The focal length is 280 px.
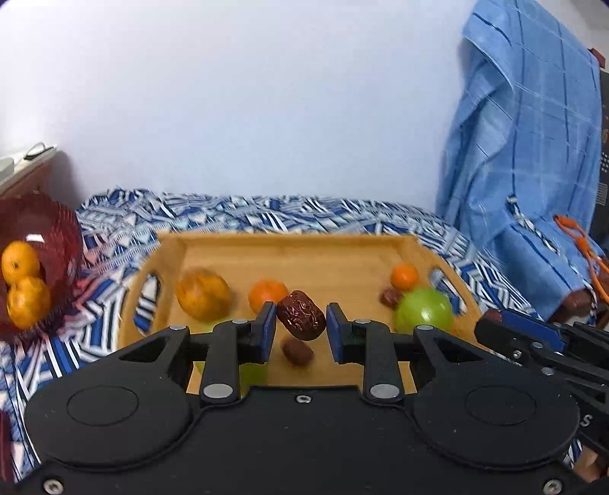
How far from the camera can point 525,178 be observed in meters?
0.548

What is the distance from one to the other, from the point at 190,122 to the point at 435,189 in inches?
24.65

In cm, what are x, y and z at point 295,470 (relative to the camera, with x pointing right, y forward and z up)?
(-0.1, 3.8, -4.1)

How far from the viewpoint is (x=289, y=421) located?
0.168ft

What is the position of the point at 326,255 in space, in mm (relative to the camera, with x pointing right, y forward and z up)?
(32, 380, -22)

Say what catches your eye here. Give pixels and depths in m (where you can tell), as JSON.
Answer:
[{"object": "green apple", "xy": [424, 310], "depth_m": 0.238}, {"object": "light-blue checked cloth", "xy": [533, 152], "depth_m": 0.528}, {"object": "loose brown date", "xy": [390, 297], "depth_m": 0.300}, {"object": "small bright tangerine", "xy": [267, 295]}, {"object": "large dull-orange fruit", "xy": [204, 299], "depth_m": 0.237}, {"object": "wrinkled dark-red dried date", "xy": [301, 320], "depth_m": 0.142}]

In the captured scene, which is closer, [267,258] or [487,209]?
[267,258]

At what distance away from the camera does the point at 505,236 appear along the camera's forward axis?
515 millimetres

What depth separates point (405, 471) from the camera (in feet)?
0.116

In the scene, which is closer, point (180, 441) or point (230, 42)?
point (180, 441)

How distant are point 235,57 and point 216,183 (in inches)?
10.65

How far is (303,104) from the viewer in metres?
0.533

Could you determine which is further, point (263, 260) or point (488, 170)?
point (488, 170)

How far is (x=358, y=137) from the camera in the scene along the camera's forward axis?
0.591 metres

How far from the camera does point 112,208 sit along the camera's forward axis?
0.480 metres

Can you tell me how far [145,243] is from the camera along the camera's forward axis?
378mm

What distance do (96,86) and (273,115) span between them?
0.399 metres

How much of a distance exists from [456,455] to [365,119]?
62.4 cm
